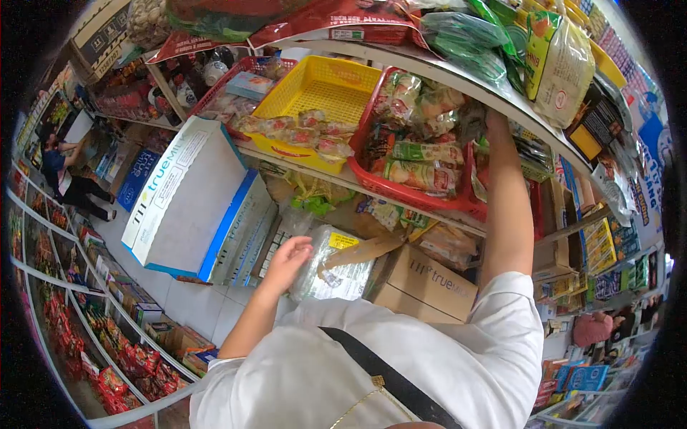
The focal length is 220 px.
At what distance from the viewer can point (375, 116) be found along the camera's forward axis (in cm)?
54.8

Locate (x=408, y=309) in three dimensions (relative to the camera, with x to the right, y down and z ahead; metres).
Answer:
(0.220, 0.365, 0.679)

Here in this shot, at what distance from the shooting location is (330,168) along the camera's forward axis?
55.3 centimetres

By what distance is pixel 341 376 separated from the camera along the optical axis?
0.164 m

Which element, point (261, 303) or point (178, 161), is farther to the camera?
point (178, 161)

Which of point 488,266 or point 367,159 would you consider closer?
point 488,266

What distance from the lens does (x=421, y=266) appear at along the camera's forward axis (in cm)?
76.5

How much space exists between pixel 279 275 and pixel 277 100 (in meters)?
0.513

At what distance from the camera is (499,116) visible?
30.6cm

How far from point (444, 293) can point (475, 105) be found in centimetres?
67.6

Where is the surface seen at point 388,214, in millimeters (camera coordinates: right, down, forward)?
(173, 41, 861)

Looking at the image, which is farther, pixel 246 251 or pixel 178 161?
pixel 246 251

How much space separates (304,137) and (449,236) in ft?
2.339

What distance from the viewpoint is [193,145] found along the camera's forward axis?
430mm

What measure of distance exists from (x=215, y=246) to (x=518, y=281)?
2.420 ft

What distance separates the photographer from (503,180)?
0.922 feet

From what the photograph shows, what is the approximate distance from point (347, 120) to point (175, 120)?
65.9 cm

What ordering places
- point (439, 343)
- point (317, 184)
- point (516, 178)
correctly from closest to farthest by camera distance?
1. point (439, 343)
2. point (516, 178)
3. point (317, 184)

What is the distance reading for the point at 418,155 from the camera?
46.8cm

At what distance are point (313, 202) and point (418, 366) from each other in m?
0.682

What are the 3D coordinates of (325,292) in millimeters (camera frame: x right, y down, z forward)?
(-64, 284, 668)

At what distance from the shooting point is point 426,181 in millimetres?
448

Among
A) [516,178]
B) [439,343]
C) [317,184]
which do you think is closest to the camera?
[439,343]
